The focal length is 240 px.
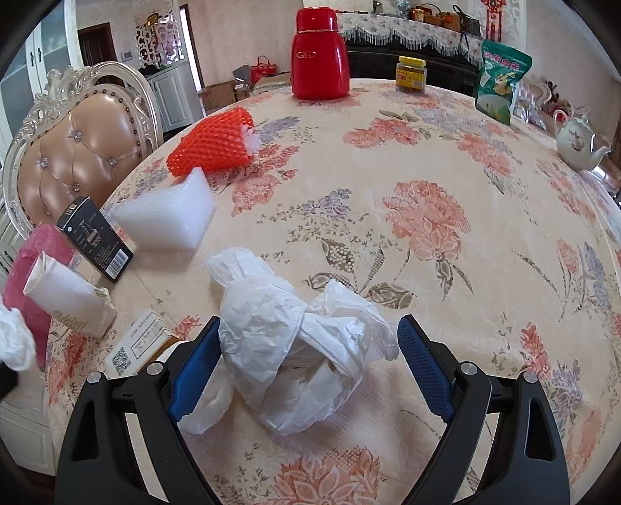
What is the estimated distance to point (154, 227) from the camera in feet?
0.579

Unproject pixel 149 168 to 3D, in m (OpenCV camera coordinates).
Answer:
(-0.283, -0.153, 0.327)

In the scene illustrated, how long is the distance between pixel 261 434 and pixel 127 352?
0.108m

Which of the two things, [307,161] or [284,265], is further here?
[307,161]

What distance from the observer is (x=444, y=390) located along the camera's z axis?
2.50 inches

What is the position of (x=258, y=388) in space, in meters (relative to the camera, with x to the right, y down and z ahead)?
(-0.023, 0.056, 0.089)

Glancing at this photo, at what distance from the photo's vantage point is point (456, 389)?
0.063m

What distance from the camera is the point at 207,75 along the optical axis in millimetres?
2790

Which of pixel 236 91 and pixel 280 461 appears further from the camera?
pixel 236 91

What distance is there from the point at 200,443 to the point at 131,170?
0.594 metres

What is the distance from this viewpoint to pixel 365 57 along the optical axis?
57.74 inches

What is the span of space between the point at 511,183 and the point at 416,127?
0.610 feet

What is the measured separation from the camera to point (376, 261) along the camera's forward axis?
0.587 ft

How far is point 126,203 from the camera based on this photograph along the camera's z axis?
17.4cm

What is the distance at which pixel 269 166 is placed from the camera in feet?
0.906

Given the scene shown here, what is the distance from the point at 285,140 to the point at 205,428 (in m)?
0.346

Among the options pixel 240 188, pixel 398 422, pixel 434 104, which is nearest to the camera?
pixel 398 422
